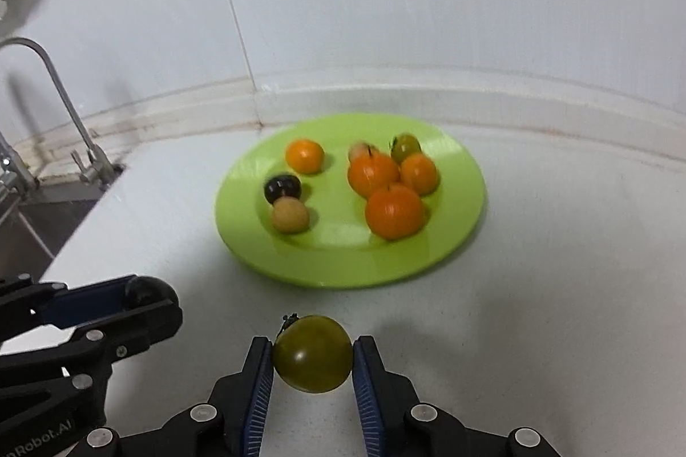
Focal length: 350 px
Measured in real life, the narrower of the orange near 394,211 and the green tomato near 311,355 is the green tomato.
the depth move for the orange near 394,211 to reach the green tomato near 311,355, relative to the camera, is closer
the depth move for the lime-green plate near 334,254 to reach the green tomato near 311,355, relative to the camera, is closer
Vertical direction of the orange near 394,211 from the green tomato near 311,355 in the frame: up
